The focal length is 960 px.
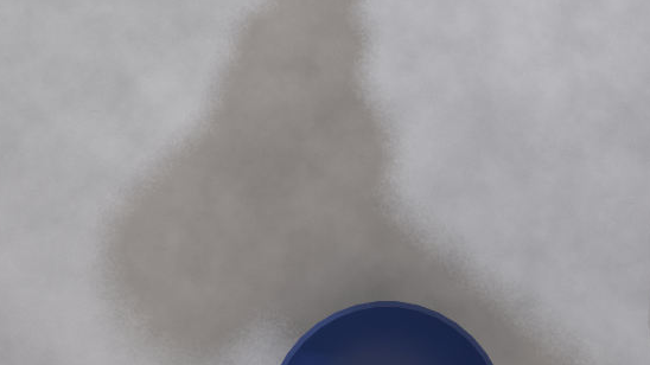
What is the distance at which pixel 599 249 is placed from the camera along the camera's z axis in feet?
1.93

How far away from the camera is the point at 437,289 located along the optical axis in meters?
0.58

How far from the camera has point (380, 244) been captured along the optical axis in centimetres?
57.8

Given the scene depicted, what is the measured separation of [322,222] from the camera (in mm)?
577

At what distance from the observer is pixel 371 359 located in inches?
22.36

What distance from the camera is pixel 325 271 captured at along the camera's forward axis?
575 millimetres

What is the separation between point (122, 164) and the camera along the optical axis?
0.57m
